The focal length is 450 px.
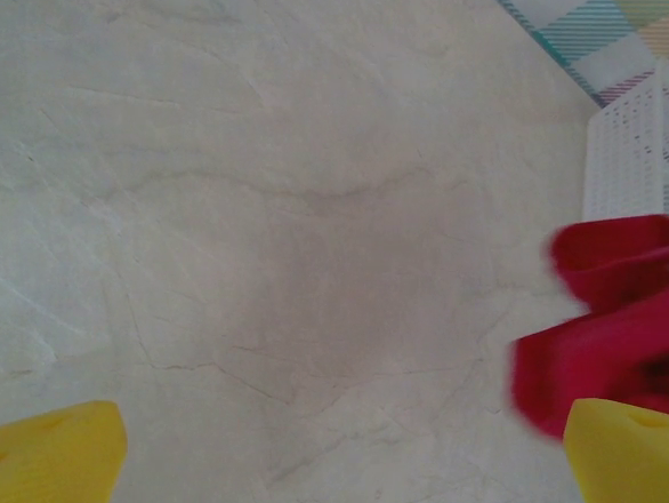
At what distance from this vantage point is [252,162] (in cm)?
30.4

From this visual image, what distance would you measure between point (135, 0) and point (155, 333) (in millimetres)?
200

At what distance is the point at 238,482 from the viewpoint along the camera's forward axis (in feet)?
0.87

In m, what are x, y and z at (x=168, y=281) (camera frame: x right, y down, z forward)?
(-0.096, 0.017, 0.260)

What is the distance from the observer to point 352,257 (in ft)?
1.13

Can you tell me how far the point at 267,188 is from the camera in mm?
308

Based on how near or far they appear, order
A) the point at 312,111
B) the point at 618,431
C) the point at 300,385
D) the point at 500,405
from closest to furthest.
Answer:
the point at 618,431
the point at 300,385
the point at 312,111
the point at 500,405

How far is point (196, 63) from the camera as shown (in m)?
0.29

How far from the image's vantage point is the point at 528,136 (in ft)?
1.74

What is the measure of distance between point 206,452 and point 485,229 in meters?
0.33

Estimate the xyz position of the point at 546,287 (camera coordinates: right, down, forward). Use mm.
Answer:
(243, 41, 508)

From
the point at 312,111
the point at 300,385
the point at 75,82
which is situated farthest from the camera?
the point at 312,111

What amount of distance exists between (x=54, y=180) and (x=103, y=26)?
97 mm

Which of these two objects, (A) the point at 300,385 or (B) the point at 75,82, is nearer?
(B) the point at 75,82

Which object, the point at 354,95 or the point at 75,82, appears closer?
the point at 75,82

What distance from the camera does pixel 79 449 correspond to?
0.08 meters

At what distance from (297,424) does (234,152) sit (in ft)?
0.60

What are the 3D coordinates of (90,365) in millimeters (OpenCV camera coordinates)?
(-125, 58, 230)

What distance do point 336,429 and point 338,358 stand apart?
0.05 metres

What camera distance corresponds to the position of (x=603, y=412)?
8.1 cm

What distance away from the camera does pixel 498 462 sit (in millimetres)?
412

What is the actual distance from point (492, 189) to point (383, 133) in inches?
6.17

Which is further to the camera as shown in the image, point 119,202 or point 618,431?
point 119,202
